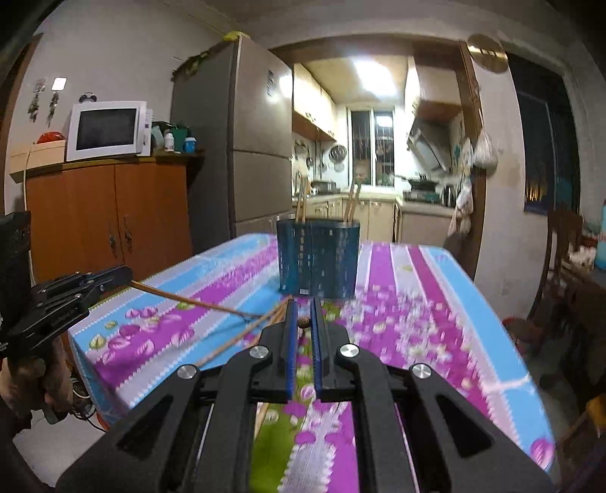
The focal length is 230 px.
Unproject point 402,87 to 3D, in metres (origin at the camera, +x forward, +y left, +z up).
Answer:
(2.330, -1.317, 2.181)

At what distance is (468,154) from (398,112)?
2.430 meters

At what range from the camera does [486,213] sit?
1.161 metres

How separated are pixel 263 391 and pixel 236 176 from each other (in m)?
1.087

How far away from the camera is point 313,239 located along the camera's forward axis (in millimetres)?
385

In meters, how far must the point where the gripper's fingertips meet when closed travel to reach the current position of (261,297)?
0.314

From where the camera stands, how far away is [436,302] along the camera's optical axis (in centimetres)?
38.4

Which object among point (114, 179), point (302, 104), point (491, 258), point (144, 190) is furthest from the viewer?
point (302, 104)

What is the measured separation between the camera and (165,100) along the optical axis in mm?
1088

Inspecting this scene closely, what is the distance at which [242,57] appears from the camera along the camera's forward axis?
855 millimetres

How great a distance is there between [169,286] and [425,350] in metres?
0.516

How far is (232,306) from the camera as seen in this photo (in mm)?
396

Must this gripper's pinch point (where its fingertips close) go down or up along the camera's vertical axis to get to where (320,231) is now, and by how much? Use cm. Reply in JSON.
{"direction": "up", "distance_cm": 6.7}

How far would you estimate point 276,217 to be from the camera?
1385mm

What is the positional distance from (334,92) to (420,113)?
1.649m

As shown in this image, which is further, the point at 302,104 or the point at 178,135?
the point at 302,104

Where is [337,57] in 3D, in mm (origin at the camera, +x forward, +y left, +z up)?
(1431, -277, 1618)

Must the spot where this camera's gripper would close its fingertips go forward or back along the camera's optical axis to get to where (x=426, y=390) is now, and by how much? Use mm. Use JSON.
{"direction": "back", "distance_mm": 76}

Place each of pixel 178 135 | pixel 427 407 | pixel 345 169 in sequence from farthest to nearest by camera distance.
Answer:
pixel 345 169 → pixel 178 135 → pixel 427 407

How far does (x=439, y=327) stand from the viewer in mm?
308

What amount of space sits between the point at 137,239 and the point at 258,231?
63.9 centimetres

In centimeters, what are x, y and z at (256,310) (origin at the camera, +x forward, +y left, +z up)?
(38.6, 8.2, -10.1)

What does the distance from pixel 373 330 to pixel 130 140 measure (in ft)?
3.425

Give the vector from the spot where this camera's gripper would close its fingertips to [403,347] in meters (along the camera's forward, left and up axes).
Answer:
(0.149, -0.134, -0.095)

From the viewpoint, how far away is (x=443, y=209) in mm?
1625

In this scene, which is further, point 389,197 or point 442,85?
point 389,197

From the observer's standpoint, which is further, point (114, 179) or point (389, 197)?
point (389, 197)
